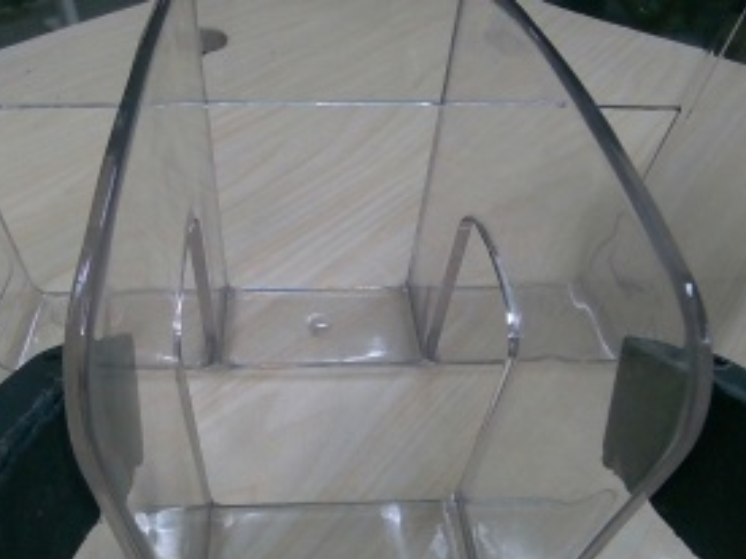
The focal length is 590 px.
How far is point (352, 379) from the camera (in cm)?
22.2
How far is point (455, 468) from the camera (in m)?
0.198
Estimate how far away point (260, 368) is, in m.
0.224
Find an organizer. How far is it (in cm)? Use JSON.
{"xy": [355, 322], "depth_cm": 24.0}
